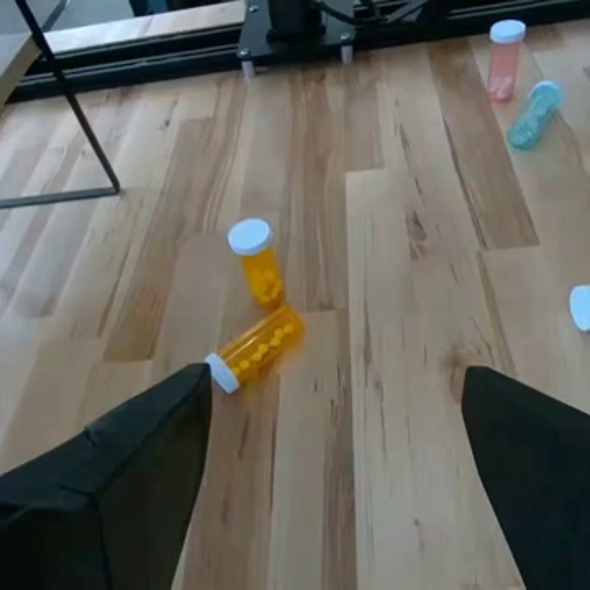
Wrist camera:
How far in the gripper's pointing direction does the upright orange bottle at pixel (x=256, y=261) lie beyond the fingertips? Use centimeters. 23.2 centimeters
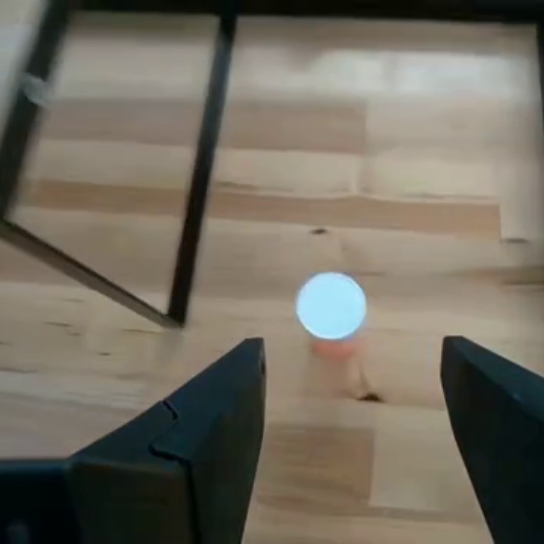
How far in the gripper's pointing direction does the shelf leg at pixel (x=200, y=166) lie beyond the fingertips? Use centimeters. 18.8 centimeters
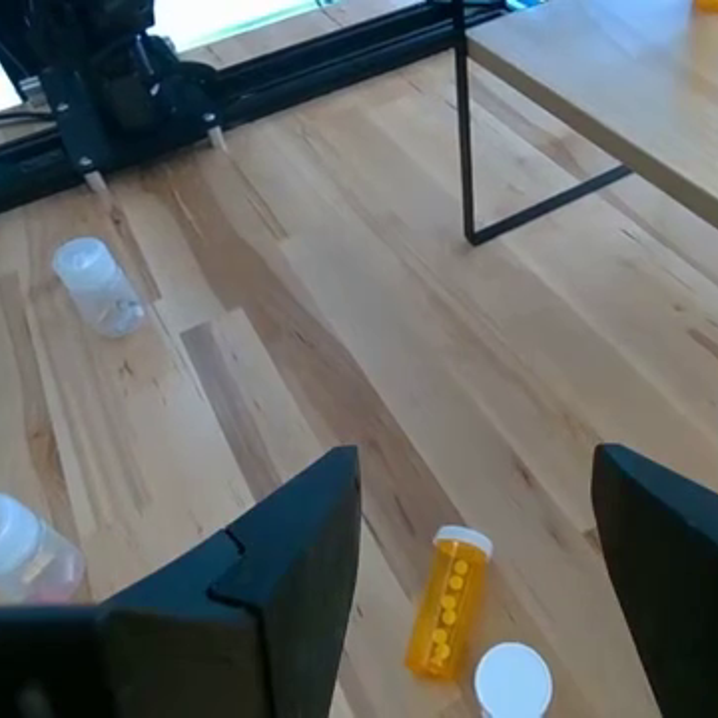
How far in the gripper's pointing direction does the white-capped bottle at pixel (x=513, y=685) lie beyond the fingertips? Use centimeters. 7.3 centimeters
